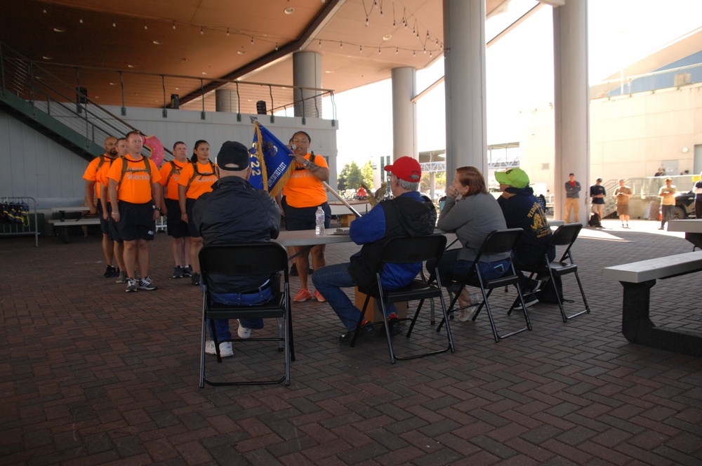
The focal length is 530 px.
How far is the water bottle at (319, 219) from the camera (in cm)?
494.5
